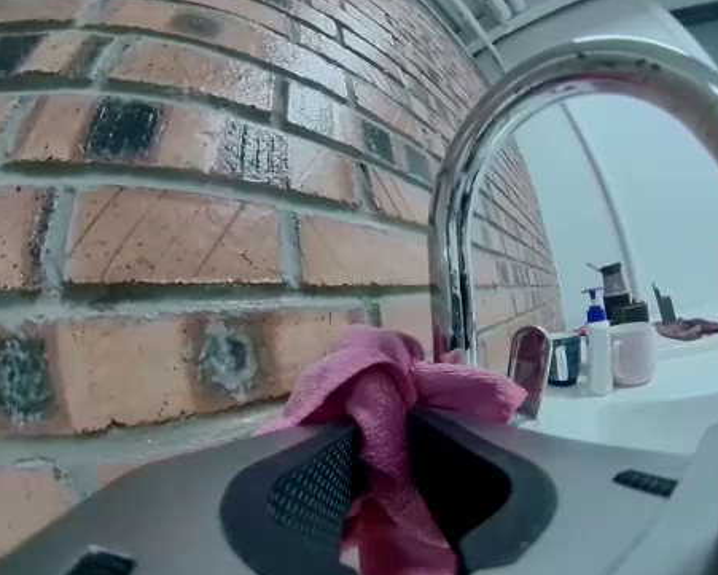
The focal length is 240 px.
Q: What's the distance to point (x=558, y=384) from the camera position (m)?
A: Approximately 0.331 m.
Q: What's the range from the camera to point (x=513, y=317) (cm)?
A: 40.1 cm from the camera.
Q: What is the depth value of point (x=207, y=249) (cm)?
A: 11.3 cm, roughly.
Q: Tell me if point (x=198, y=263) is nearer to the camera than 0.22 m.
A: yes
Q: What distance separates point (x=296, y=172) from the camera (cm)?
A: That's 15.6 cm.
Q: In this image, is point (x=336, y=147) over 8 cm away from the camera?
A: yes
